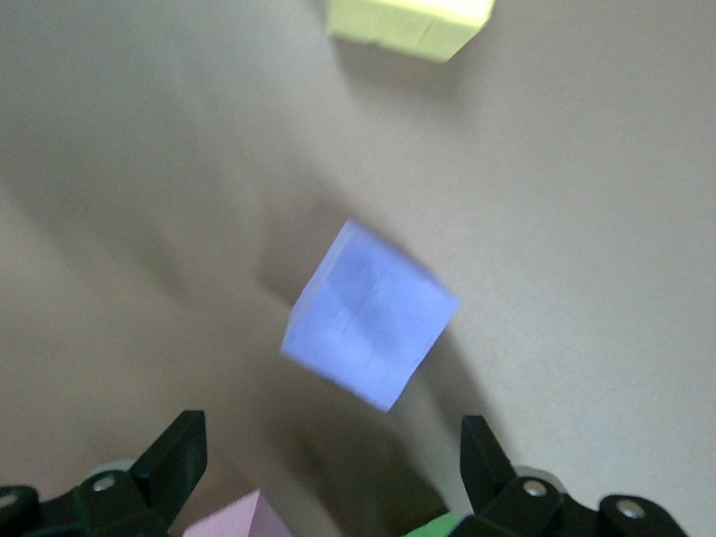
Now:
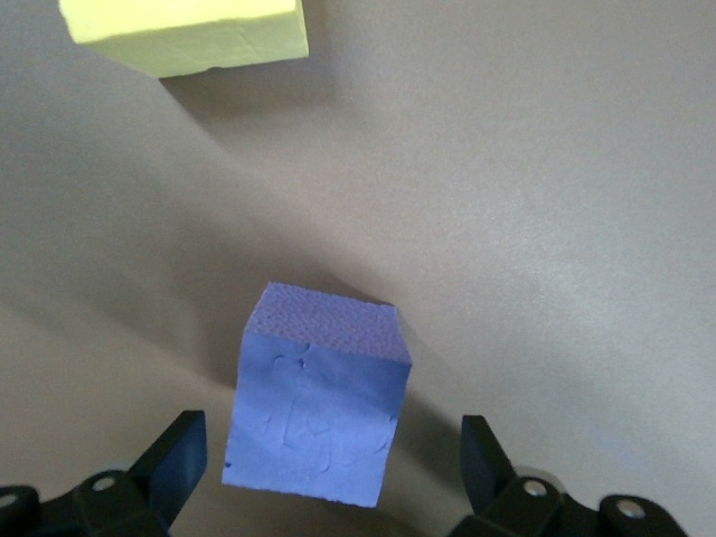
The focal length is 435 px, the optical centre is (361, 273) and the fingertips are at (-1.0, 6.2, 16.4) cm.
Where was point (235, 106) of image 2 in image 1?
[374, 77]
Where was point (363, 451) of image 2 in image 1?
[398, 359]
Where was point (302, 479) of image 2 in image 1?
[345, 366]
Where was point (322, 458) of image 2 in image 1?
[365, 356]
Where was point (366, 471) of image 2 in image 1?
[393, 377]
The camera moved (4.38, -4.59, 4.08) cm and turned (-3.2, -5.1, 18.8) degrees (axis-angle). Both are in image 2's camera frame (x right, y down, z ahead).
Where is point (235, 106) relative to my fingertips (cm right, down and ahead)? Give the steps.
In image 1: (374, 77)
Lens distortion: small
With the camera's turn undone = (374, 77) rotated by (3.2, 5.1, -18.8) degrees = (343, 48)
Shift in x = 343 - 235 = 108 px
Pixels from centre = 343 - 361 = -18 px
Depth = (focal length * move right - pixels from centre * move ahead) / shift = (435 * 4.38 - (-18) * 4.08) / 108 = (1905.3 - (-73.44)) / 108 = 1978.74 / 108 = 18.3 cm
Right of the camera = (x - centre x) * depth / focal length = (235 - 361) * 18.3 / 435 = -5.3 cm
Down from the camera = (y - centre y) * depth / focal length = (106 - 273) * 18.3 / 435 = -7.0 cm
Offset = (right, down, depth) - fingertips = (-5.3, -7.0, 18.3) - (-1.0, 6.2, 16.4) = (-4.3, -13.2, 1.9) cm
Would the fingertips close on that exact spot? no
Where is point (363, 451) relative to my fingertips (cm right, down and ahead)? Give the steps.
In image 1: (398, 359)
Lens distortion: small
With the camera's turn undone = (398, 359) rotated by (3.2, 5.1, -18.8) degrees = (458, 313)
Shift in y = 313 - 451 = -138 px
Pixels from centre = 313 - 273 = 40 px
Depth = (focal length * move down - pixels from centre * move ahead) / shift = (435 * (-4.59) - 40 * 4.08) / (-138) = (-1996.65 - 163.2) / (-138) = -2159.85 / (-138) = 15.7 cm
Right of the camera = (x - centre x) * depth / focal length = (363 - 361) * 15.7 / 435 = 0.1 cm
Down from the camera = (y - centre y) * depth / focal length = (451 - 273) * 15.7 / 435 = 6.4 cm
Offset = (right, down, depth) - fingertips = (0.1, 6.4, 15.7) - (-1.0, 6.2, 16.4) = (1.1, 0.2, -0.7) cm
Would the fingertips close on that exact spot? yes
